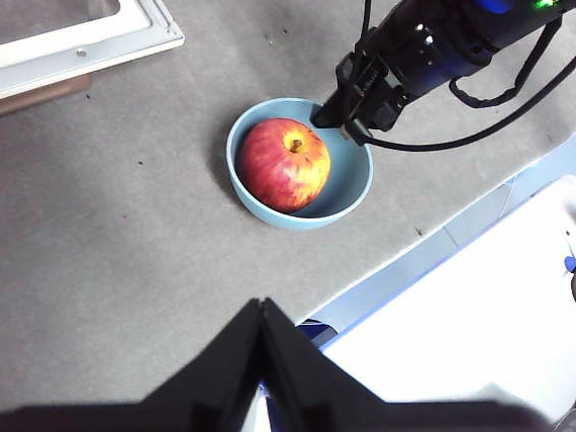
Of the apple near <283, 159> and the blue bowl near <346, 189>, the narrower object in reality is the apple.
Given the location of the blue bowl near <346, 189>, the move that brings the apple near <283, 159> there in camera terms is 6 cm right, 2 cm down and 4 cm forward.
